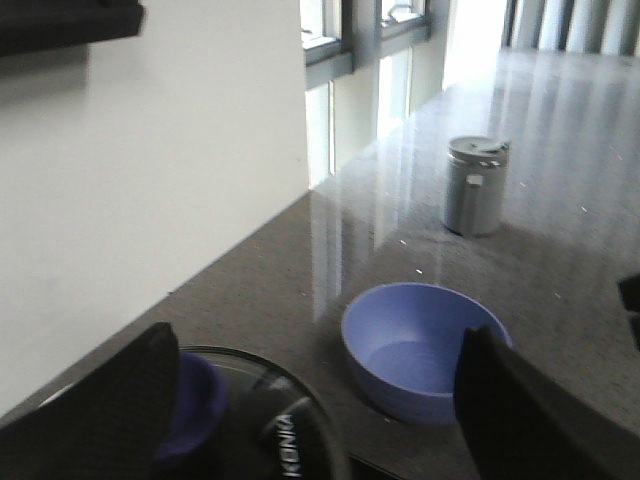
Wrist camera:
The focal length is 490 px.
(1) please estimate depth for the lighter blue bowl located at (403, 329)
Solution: approximately 0.509 m
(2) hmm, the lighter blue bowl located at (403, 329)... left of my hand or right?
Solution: right
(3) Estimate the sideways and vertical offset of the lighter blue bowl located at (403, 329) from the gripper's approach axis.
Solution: right by 0.091 m, down by 0.212 m
